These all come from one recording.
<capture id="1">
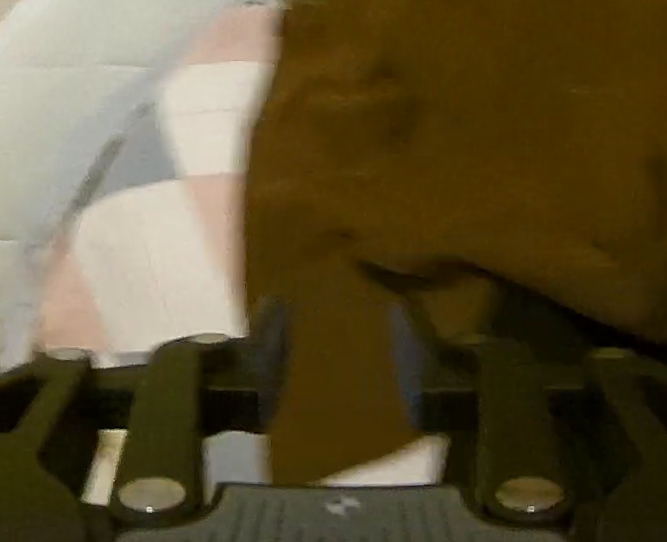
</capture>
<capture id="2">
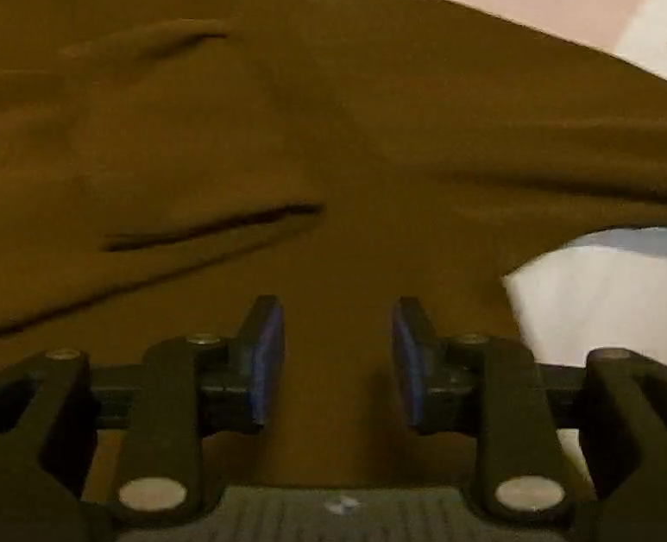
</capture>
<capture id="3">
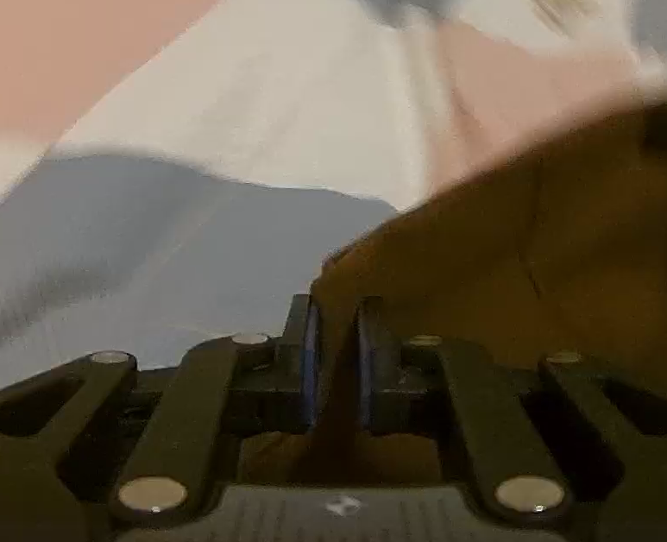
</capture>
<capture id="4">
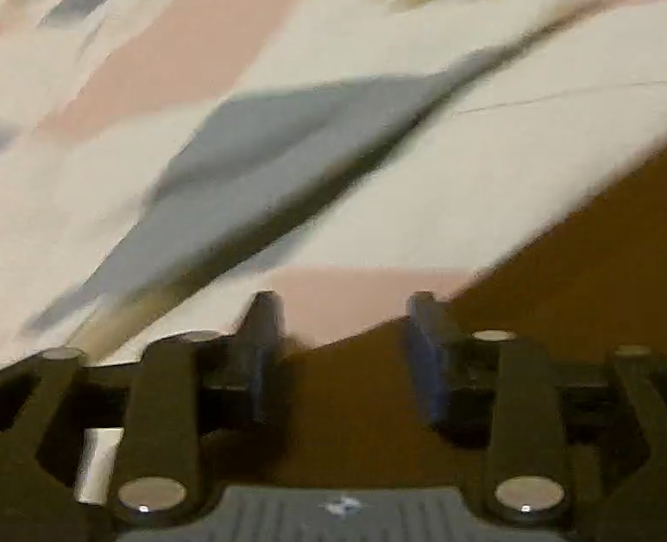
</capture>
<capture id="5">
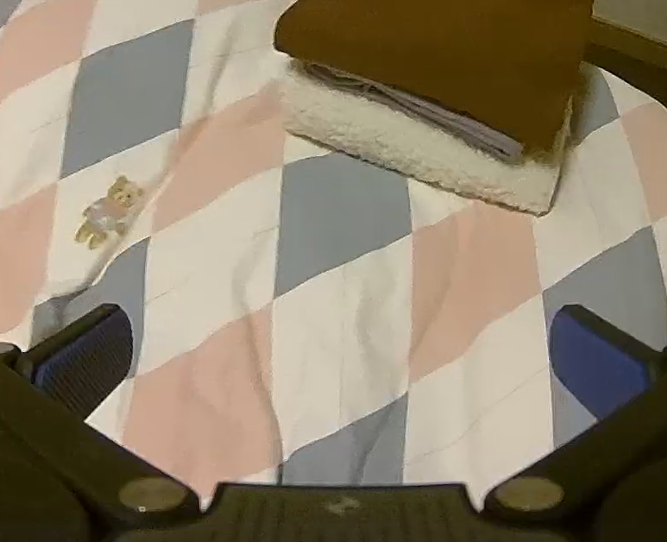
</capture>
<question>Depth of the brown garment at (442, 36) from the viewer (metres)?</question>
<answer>0.553 metres.</answer>
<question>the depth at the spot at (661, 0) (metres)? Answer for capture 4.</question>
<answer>0.207 metres.</answer>
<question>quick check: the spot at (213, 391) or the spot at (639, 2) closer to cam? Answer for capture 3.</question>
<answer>The spot at (213, 391).</answer>
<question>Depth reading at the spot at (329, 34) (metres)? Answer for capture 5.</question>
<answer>0.553 metres.</answer>
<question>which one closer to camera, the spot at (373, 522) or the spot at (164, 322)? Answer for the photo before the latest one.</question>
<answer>The spot at (373, 522).</answer>
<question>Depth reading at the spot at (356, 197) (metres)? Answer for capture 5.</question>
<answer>0.606 metres.</answer>
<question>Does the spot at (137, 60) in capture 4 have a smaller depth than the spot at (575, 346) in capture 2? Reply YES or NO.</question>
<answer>NO.</answer>
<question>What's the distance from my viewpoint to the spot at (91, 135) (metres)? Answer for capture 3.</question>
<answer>0.212 metres.</answer>
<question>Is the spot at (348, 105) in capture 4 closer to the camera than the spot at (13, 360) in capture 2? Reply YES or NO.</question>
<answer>NO.</answer>
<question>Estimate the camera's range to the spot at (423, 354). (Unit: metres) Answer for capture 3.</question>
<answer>0.103 metres.</answer>
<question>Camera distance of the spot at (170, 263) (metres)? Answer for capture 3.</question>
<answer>0.197 metres.</answer>
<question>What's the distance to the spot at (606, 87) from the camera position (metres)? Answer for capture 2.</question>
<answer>0.282 metres.</answer>
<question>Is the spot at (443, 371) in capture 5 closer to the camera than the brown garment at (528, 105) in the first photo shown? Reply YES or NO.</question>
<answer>NO.</answer>
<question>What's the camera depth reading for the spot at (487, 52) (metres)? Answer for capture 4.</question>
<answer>0.215 metres.</answer>
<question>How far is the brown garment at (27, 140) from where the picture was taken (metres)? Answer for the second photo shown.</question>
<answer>0.214 metres.</answer>
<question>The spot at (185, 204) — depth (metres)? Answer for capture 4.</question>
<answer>0.226 metres.</answer>
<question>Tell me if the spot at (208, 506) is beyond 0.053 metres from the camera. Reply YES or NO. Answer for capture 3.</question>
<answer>YES.</answer>
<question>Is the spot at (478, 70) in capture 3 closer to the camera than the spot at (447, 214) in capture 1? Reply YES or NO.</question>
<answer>YES.</answer>
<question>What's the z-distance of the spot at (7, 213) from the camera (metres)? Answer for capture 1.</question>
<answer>0.534 metres.</answer>
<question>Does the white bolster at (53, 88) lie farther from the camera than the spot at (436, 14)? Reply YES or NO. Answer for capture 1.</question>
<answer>YES.</answer>
